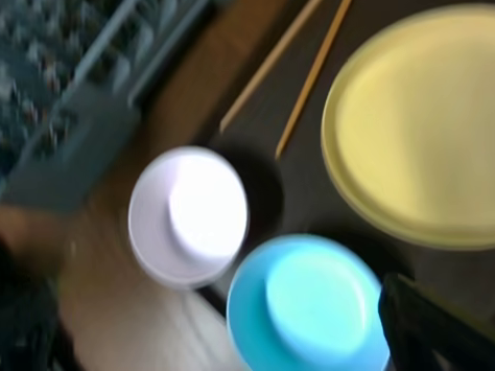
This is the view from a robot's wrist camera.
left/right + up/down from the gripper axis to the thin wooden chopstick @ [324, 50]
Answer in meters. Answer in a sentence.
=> The alignment correction needed for the thin wooden chopstick @ [324, 50] in gripper coordinates is 0.106m to the right and 0.051m up.
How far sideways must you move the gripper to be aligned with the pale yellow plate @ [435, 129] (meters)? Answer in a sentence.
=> With respect to the gripper tips, the lateral displacement of the pale yellow plate @ [435, 129] is 0.182m to the right.
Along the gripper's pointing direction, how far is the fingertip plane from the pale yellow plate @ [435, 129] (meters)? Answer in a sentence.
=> Looking down the gripper's axis, the fingertips are behind the pale yellow plate @ [435, 129] by 0.196m.
